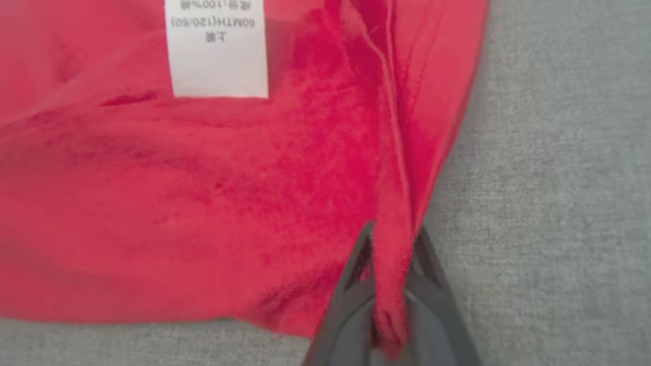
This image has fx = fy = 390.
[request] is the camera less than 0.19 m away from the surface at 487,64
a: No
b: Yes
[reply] b
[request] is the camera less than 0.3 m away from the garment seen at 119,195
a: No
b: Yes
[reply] b
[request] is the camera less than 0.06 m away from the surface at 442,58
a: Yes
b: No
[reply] b
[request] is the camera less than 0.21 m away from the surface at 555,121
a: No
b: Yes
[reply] b
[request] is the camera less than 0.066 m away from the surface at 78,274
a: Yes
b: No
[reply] b
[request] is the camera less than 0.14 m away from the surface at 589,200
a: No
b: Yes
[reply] b
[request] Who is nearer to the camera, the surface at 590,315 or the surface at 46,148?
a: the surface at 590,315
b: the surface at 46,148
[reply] a
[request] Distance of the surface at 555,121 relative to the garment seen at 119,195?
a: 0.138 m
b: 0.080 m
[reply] a
